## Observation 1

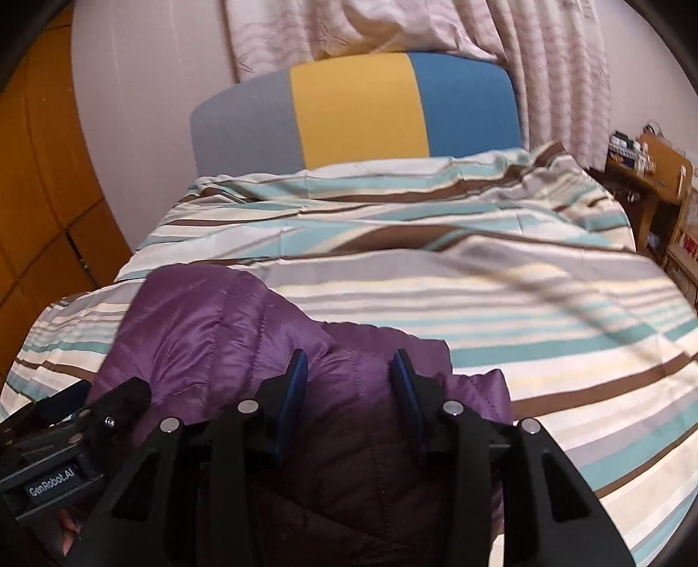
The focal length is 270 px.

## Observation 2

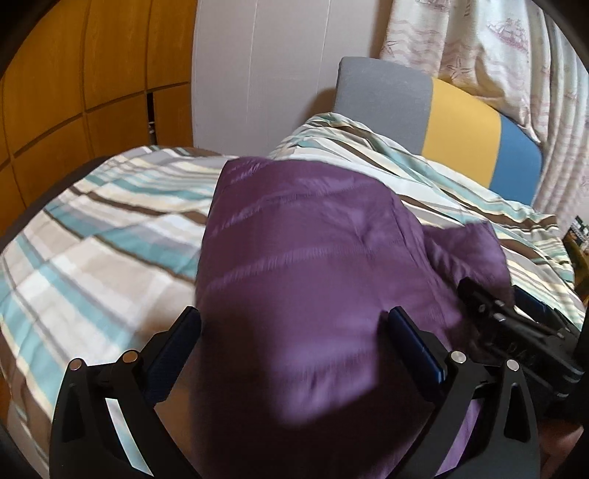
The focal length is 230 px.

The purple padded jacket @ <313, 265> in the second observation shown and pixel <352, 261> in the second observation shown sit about 2.7 cm from each other.
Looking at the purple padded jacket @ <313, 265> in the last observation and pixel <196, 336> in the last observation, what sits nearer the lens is pixel <196, 336> in the last observation.
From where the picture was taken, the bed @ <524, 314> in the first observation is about 20.8 cm away.
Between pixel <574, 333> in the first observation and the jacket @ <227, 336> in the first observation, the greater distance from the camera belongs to pixel <574, 333> in the first observation.
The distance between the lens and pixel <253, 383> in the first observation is 10.7 cm.
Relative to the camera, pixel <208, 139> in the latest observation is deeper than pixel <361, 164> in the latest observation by 79.9 cm.
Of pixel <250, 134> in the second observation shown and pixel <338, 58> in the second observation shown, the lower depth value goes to pixel <338, 58> in the second observation shown.
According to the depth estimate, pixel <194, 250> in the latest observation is 22.4 cm from the camera.
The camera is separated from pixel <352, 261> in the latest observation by 13.8 cm.
